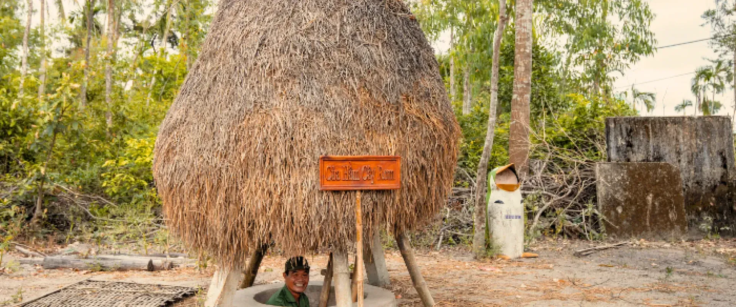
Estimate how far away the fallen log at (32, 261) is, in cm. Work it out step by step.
Opposite edges: (18, 259), (43, 261)
Actual size ≈ 32.2 cm
Size in pixels = √((43 - 18)² + (261 - 259)²) = 25 px
Focal length ≈ 610 px
Depth = focal length · actual size / size in pixels = 610 · 32.2 / 25 = 785.7 cm
